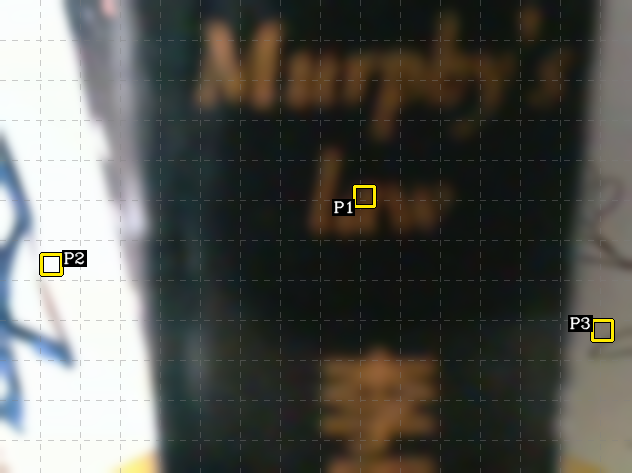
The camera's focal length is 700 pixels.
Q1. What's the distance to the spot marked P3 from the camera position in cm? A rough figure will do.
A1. 8

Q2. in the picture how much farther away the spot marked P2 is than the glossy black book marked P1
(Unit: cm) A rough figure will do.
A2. 24

